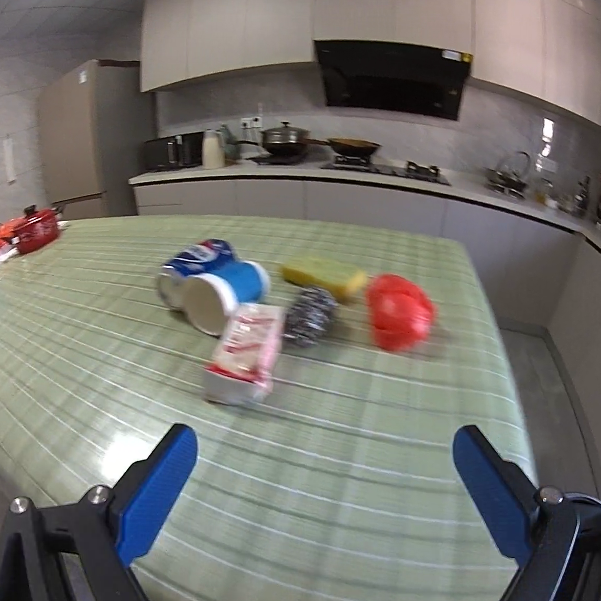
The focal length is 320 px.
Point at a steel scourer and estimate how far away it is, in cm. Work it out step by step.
Position in the image: (312, 315)
Edges: (286, 313), (333, 322)
Size in pixels = sqrt((333 - 286)**2 + (322 - 313)**2) = 48 px
Real size ~ 4.9 cm
Distance from the camera = focal length * real size / size in pixels = 320 * 4.9 / 48 = 32.7 cm
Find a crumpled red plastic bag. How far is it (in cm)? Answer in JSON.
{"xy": [398, 313], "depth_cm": 31.2}
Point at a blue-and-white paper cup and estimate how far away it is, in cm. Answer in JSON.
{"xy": [225, 297], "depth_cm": 30.0}
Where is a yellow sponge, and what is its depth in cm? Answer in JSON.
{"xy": [325, 275], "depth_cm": 40.0}
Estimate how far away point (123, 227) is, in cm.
65.6
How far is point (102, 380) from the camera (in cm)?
26.9
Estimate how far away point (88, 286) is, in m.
0.42
